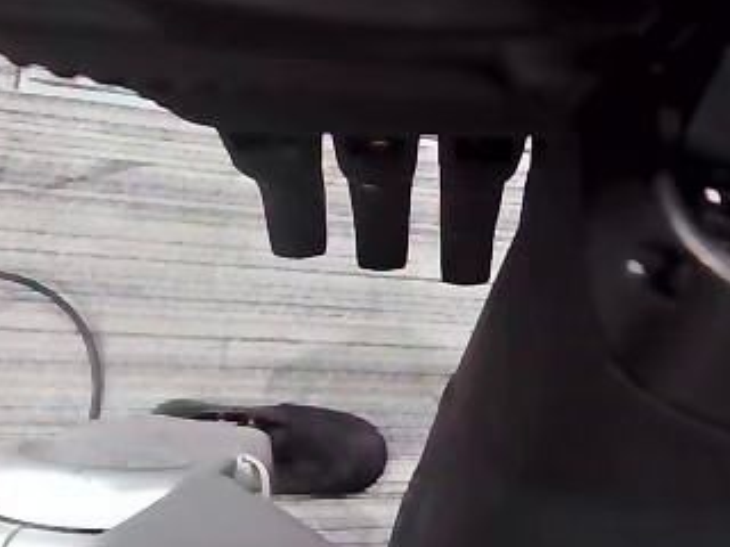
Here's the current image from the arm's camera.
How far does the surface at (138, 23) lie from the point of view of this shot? approximately 63 mm
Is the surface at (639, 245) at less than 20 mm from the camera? no
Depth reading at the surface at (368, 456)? approximately 559 mm
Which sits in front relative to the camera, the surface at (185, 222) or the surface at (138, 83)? the surface at (138, 83)
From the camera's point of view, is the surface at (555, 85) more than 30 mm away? yes
